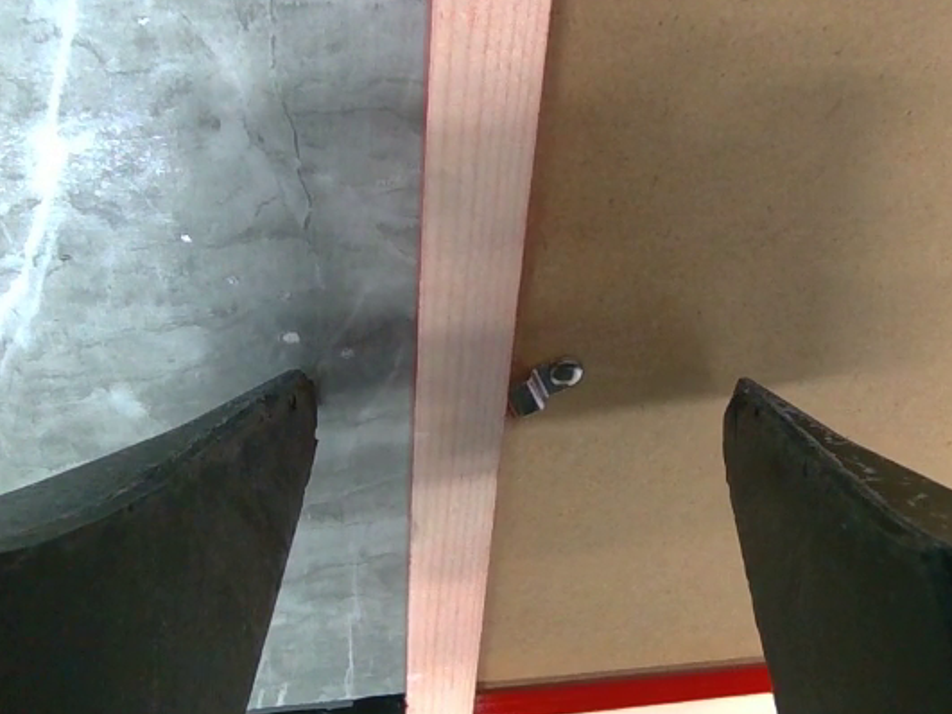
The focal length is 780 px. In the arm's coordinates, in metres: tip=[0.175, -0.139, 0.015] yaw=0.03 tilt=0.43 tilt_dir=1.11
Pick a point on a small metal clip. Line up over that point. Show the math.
Small metal clip: at (554, 377)
Where the gripper would land: (514, 376)
Gap right in the image ≈ 0.008 m
Gap up in the image ≈ -0.002 m
Image right, in the arm's axes = (cos(yaw), sin(yaw)) = (cos(0.03), sin(0.03)) = (1.000, 0.030)
Image up, in the arm's axes = (-sin(yaw), cos(yaw)) = (-0.030, 1.000)
Move = gap right * image right + gap up * image up = 0.008 * (1.000, 0.030) + (-0.002) * (-0.030, 1.000) = (0.008, -0.002) m
Target = tip + move = (0.175, -0.139) + (0.008, -0.002) = (0.183, -0.141) m
Distance to move = sqrt(0.008^2 + (-0.002)^2) = 0.008 m
Lined up before moving (within 0.02 m)? 0.008 < 0.02, so yes
